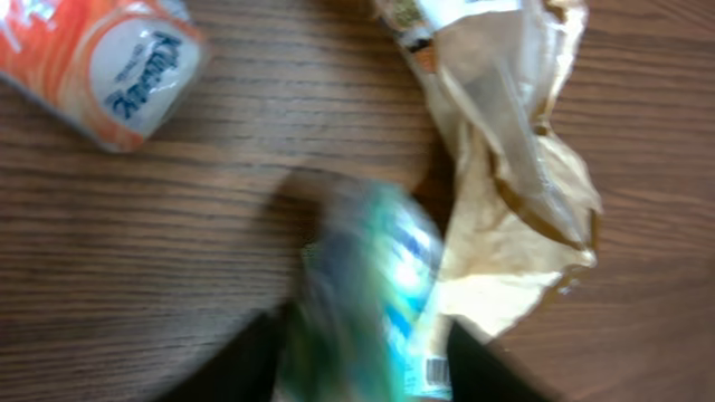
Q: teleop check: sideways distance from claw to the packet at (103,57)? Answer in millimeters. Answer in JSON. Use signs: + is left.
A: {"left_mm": 76}
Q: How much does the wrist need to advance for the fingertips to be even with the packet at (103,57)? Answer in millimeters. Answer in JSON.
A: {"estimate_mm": 45}
